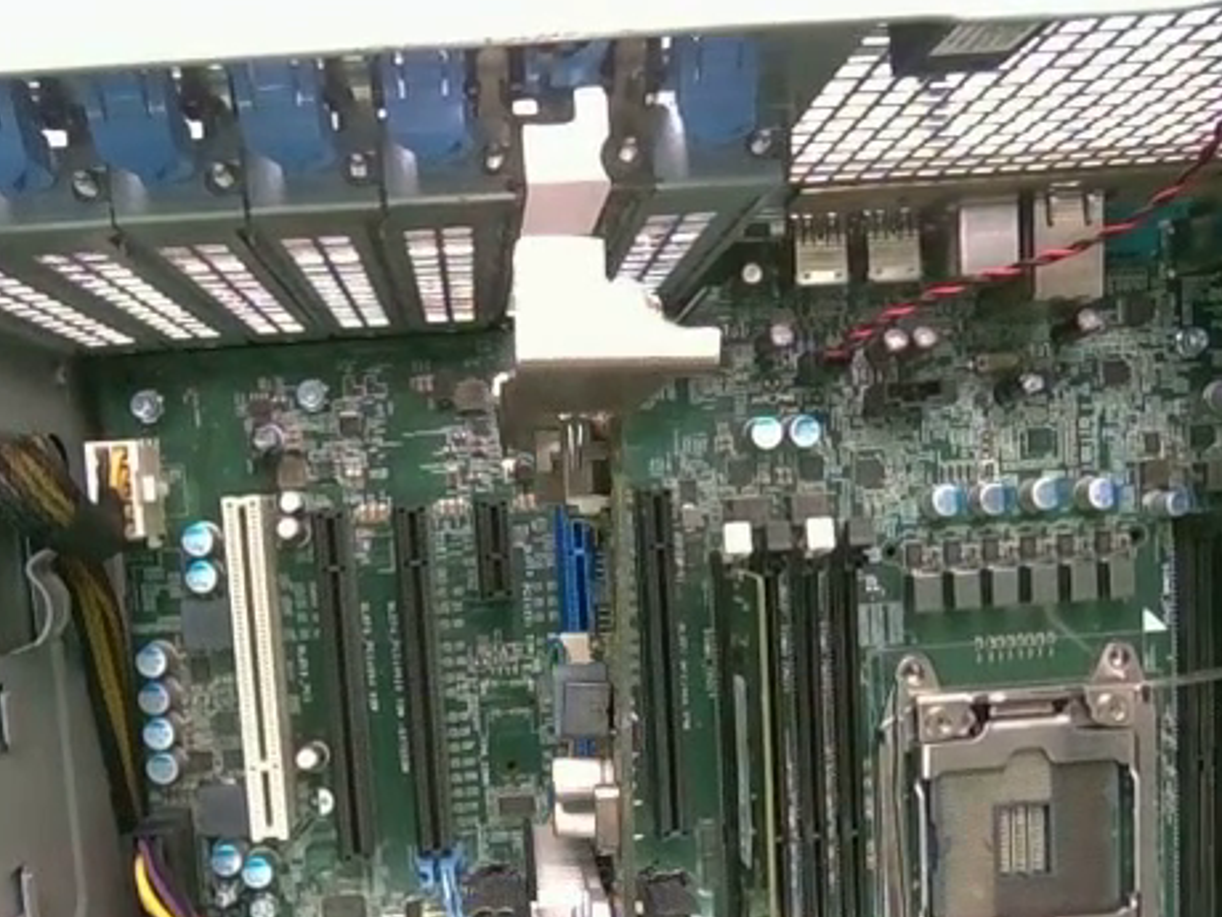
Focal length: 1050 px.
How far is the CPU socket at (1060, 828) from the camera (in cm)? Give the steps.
Actual size ~ 7.1 cm
Endpoints: (903, 837), (1158, 824)
Size in pixels = sqrt((1158 - 903)**2 + (837 - 824)**2) = 255 px
Distance = focal length * actual size / size in pixels = 1050 * 7.1 / 255 = 29.2 cm
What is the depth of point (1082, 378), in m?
0.271
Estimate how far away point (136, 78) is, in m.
0.138
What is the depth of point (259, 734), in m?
0.257
